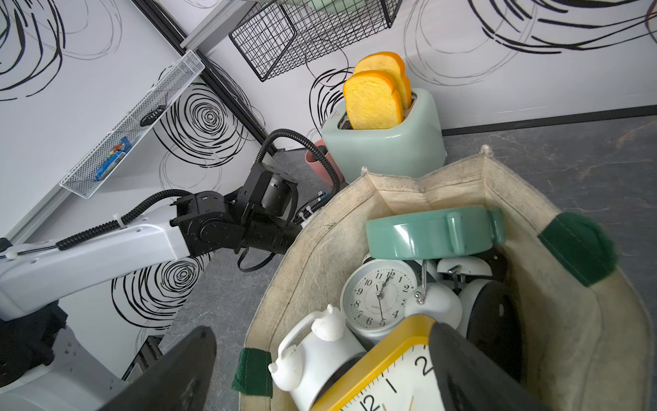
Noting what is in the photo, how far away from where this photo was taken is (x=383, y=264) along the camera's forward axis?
313 millimetres

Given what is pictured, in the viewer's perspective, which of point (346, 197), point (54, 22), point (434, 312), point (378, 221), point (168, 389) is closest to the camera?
point (168, 389)

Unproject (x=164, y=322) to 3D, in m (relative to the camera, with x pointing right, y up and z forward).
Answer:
(-0.503, -0.351, 0.735)

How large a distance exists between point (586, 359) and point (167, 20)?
991 mm

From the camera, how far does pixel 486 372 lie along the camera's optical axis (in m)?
0.066

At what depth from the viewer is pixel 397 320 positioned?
0.234 m

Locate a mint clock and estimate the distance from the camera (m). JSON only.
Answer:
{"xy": [434, 231], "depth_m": 0.201}

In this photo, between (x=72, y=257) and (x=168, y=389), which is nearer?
(x=168, y=389)

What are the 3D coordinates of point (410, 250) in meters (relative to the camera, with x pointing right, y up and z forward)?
(0.082, -0.039, 0.210)

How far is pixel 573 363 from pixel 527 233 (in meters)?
0.086

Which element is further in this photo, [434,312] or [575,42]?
[575,42]

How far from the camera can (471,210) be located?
20.2 centimetres

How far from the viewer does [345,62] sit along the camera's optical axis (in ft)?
1.843

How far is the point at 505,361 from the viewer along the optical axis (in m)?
0.214

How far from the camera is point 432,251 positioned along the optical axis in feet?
0.658

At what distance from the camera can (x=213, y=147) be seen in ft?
2.664

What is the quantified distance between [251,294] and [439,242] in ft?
1.661

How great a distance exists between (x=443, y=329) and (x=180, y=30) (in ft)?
3.057
